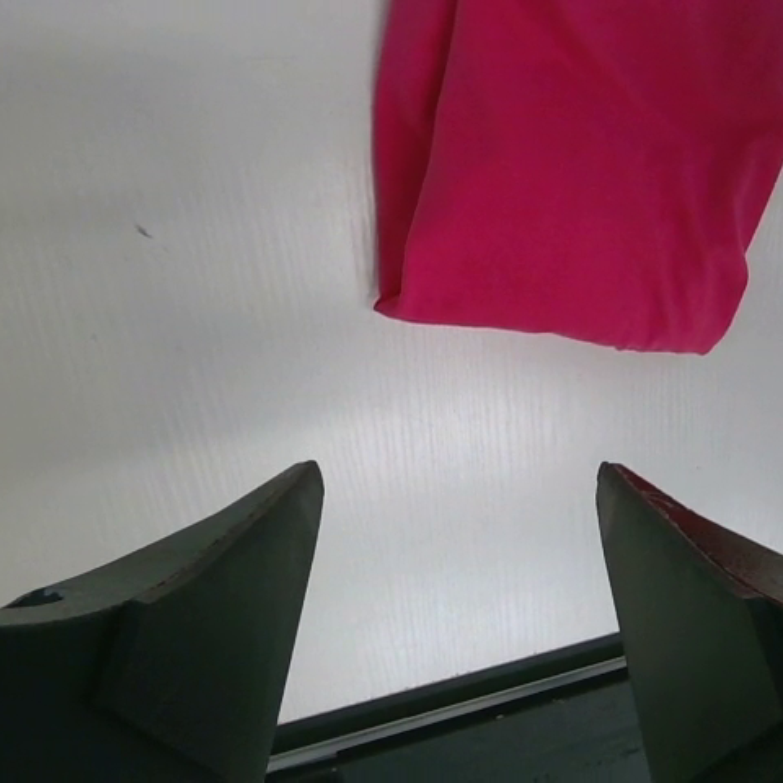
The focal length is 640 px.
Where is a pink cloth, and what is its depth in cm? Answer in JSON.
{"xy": [578, 154], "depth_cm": 26.4}
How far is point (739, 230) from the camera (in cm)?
29.7
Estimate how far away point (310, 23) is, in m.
0.265
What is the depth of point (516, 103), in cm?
25.3
